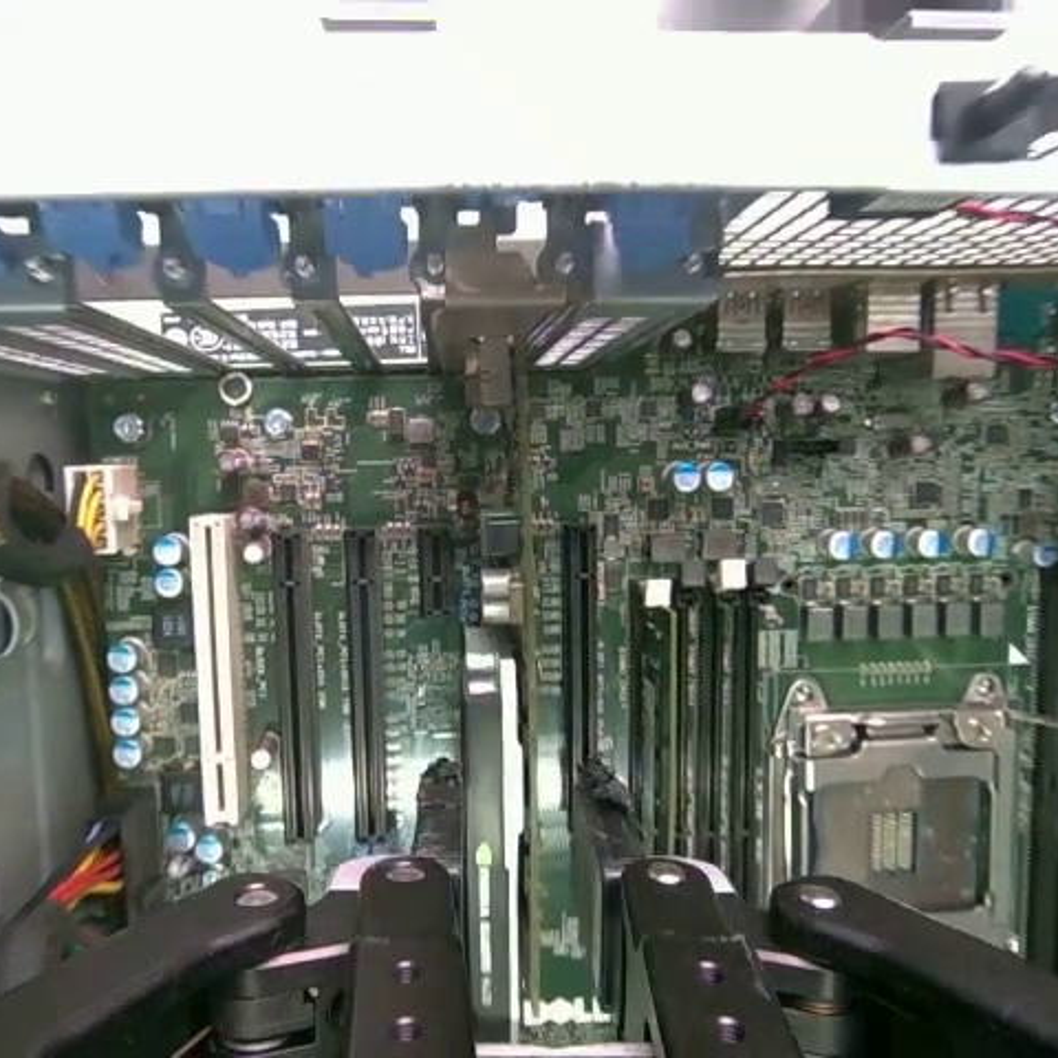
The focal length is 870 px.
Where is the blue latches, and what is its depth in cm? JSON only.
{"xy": [239, 230], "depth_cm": 12.3}
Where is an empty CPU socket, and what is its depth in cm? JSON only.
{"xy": [900, 805], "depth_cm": 26.0}
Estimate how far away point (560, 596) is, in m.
0.250
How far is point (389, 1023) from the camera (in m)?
0.075
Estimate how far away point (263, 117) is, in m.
0.093
